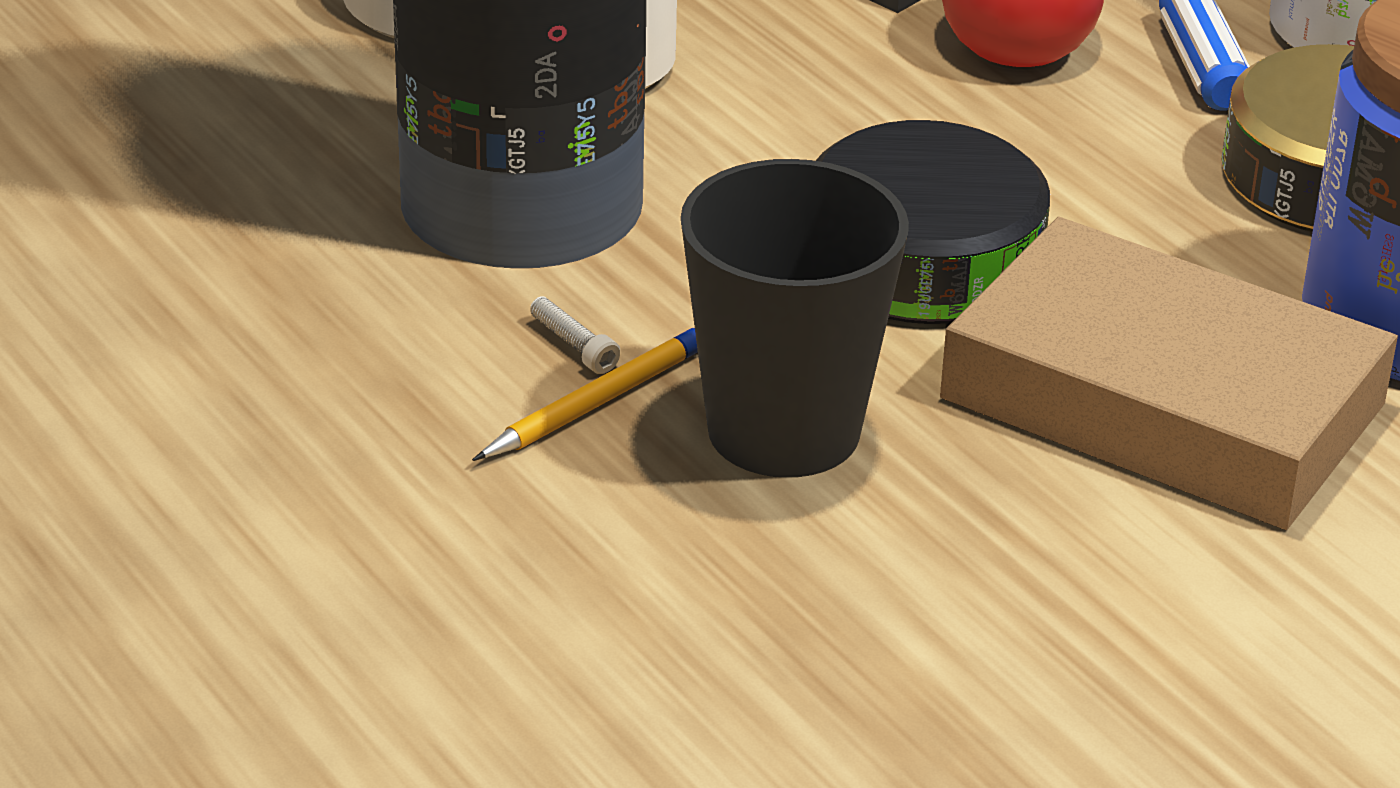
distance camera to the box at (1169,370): 104 cm
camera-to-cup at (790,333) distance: 99 cm
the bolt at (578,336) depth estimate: 108 cm
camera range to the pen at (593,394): 106 cm
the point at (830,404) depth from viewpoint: 102 cm
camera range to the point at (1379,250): 106 cm
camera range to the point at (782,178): 104 cm
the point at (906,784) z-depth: 92 cm
